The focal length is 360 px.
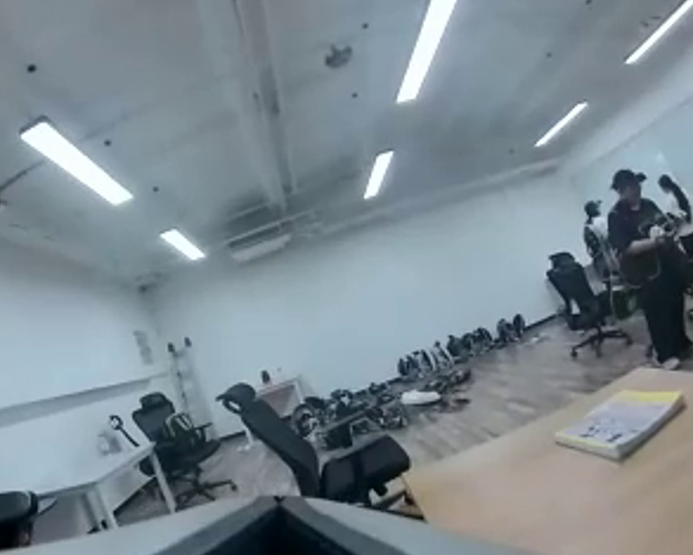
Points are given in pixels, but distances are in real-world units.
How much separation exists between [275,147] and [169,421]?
3272 mm

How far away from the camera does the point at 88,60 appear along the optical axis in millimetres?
1899

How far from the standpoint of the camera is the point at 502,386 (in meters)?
3.695

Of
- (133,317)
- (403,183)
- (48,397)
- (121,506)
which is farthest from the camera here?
(403,183)

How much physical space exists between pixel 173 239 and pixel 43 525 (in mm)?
3317

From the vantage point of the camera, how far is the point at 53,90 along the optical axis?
6.244ft

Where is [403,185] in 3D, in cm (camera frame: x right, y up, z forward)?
(94.5, 151.8, 593.2)

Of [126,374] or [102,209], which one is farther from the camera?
[126,374]

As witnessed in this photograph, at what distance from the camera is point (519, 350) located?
4.981m

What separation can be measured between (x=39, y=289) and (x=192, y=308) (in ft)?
9.051

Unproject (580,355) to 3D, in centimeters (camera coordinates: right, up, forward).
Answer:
(262.1, -78.6, 365.1)

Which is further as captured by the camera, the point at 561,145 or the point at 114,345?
the point at 561,145

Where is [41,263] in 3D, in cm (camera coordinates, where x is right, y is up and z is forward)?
(-335.8, 26.5, 311.6)

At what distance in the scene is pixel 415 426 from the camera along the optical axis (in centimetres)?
339.3

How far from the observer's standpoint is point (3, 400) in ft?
6.578

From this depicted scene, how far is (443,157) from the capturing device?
6062 millimetres

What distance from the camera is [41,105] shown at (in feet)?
6.307

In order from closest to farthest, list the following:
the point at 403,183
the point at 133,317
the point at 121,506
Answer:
1. the point at 121,506
2. the point at 133,317
3. the point at 403,183

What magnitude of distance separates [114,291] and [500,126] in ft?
22.929

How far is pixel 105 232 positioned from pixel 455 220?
5.322m

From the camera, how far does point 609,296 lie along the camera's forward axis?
3383 mm

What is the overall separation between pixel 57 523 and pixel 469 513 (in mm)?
3567

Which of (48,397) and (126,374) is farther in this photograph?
(126,374)
